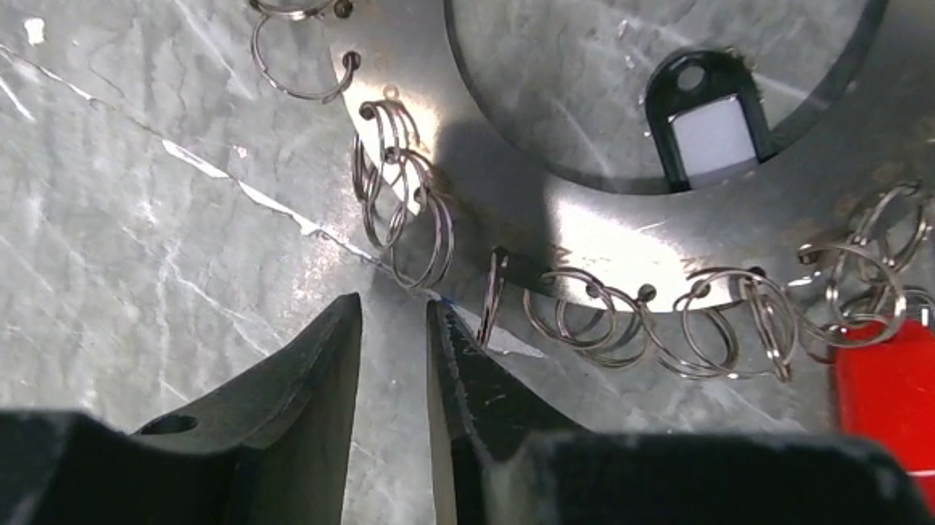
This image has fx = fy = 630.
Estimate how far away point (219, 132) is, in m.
0.157
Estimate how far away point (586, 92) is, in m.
0.140
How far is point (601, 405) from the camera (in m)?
0.160
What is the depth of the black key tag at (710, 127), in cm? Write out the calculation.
Real size: about 2.8 cm
Edges: (685, 52), (727, 177)
Apparent size = sqrt((727 - 685)^2 + (177 - 52)^2) = 132 px
Depth = focal length * real size / apparent size = 630 * 2.8 / 132 = 13.4 cm
